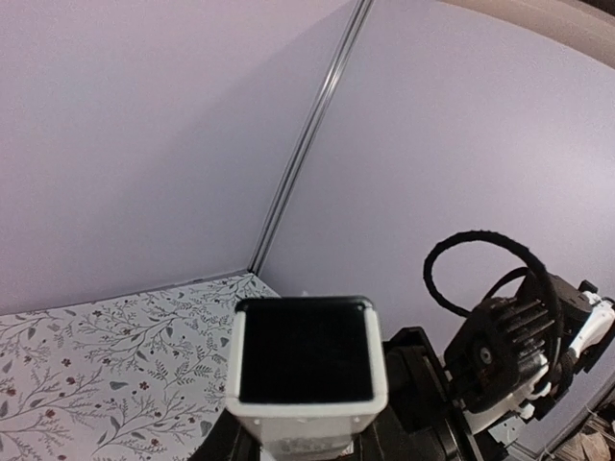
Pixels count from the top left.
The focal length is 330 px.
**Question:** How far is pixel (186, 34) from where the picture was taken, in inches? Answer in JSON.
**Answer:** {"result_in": 19.1}

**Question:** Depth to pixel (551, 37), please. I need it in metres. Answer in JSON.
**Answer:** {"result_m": 0.533}

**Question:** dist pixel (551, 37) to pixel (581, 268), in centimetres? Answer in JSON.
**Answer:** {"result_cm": 53.9}

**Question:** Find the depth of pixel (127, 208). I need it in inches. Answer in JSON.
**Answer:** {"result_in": 22.6}

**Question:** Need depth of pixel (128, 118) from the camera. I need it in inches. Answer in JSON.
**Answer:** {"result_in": 19.2}

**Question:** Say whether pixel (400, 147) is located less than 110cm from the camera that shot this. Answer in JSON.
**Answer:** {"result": true}

